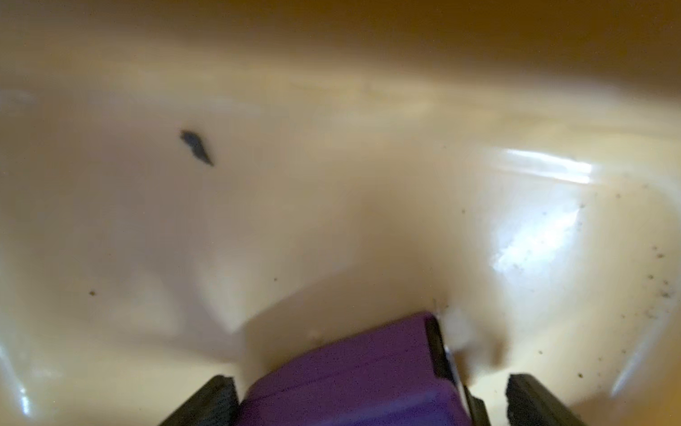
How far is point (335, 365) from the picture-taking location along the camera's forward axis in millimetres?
90

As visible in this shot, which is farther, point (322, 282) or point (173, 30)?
point (322, 282)

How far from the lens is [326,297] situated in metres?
0.09

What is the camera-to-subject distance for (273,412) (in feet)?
0.28

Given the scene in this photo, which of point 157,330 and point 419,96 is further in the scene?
point 157,330

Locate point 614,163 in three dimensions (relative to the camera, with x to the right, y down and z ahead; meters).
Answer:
(0.068, -0.012, 0.071)

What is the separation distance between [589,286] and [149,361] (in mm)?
145

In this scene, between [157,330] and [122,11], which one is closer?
[122,11]

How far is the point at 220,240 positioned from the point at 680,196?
0.12 meters

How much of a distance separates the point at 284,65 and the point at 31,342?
12.2 centimetres

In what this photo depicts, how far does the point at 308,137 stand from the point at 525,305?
7.9cm

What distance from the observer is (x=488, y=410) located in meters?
0.11

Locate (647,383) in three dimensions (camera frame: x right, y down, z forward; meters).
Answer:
(0.105, 0.055, 0.093)

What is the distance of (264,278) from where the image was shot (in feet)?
0.30

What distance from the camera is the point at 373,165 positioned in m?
0.08

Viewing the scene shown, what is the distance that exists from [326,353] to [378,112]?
7.0cm

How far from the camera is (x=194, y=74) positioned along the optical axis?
0.07 m

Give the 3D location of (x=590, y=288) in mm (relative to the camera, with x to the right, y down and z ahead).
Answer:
(75, 21, 84)

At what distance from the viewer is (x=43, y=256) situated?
0.312 feet

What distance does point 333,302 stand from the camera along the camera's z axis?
0.304 ft

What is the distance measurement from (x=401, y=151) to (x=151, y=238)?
74mm
